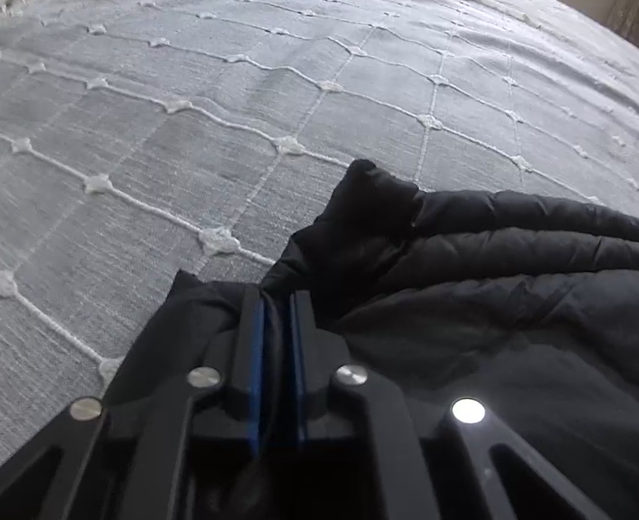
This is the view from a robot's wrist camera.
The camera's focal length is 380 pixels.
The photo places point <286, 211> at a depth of 7 in.
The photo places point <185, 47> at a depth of 10 in.
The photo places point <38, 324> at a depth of 5 in.
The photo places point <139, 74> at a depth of 9 in.
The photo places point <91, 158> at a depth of 7 in.
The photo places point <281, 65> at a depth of 10 in.
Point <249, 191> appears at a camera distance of 7 in.
